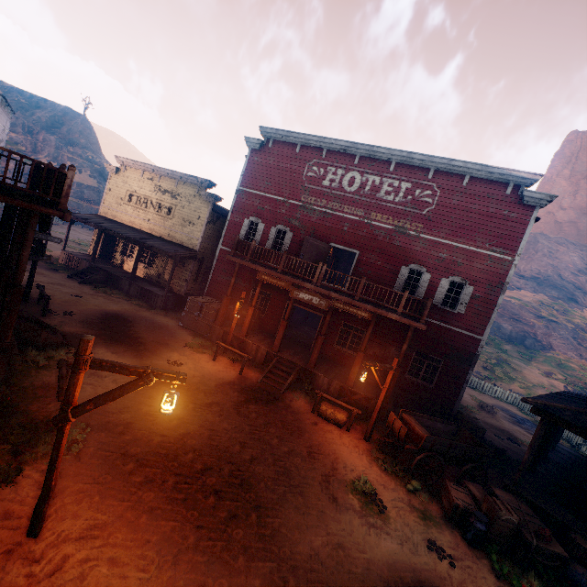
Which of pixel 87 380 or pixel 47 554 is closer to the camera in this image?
pixel 47 554

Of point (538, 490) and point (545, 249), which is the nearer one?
point (538, 490)

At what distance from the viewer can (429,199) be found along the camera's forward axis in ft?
49.8

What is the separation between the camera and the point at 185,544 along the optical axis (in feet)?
17.6

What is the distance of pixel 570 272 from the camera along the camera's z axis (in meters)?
60.4

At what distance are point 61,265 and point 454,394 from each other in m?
26.4

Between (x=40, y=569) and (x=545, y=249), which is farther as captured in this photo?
(x=545, y=249)

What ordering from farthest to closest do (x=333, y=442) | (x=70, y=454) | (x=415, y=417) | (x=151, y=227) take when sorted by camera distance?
(x=151, y=227), (x=415, y=417), (x=333, y=442), (x=70, y=454)

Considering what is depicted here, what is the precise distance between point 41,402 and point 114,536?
14.6 feet

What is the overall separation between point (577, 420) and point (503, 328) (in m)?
41.8

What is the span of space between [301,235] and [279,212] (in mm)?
2089

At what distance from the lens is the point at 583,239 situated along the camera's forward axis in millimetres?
70000

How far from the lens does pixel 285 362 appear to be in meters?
14.3

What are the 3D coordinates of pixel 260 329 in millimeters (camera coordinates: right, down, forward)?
(-2019, 2247, 18203)

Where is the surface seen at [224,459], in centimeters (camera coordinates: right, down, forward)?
(-184, 439, 779)

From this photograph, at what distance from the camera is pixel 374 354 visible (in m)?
15.9

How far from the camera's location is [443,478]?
34.3 ft

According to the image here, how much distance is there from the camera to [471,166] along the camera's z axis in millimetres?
14281

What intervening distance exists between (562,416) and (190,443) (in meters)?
10.7

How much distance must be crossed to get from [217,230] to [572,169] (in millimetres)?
97975

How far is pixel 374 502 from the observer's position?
8.05m

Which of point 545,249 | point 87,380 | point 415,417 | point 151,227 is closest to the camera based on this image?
point 87,380

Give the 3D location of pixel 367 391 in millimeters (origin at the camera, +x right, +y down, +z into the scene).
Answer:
(3441, 4553, 13680)
